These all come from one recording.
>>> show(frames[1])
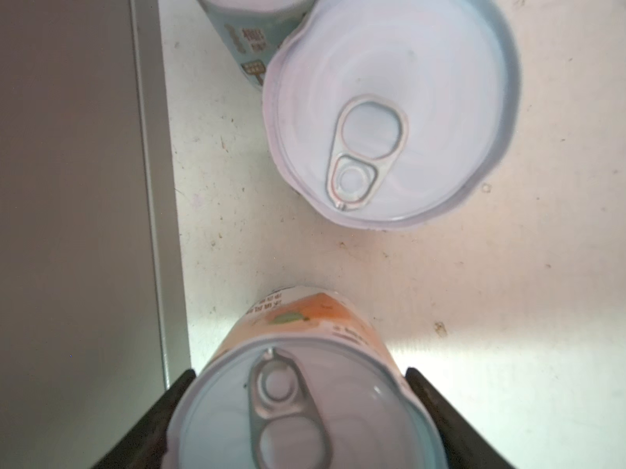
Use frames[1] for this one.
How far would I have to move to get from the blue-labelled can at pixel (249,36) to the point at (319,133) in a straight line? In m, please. 0.048
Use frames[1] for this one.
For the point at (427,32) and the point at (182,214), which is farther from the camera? point at (182,214)
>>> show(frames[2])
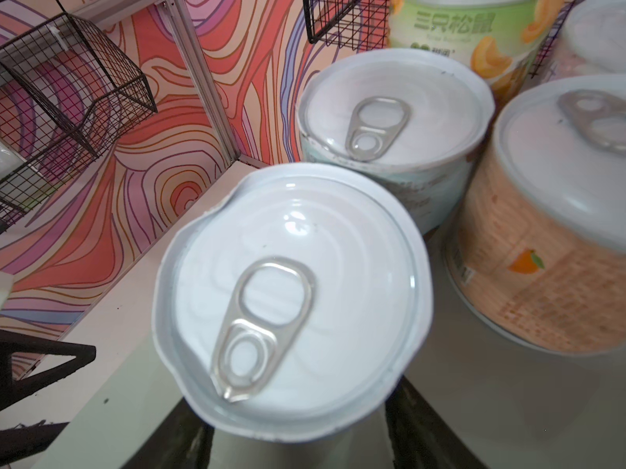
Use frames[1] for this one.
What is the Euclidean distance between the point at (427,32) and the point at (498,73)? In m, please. 0.023
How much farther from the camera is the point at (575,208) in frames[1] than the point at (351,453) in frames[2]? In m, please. 0.035
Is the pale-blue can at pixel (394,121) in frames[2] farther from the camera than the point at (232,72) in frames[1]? No.
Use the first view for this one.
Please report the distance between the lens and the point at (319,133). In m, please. 0.084
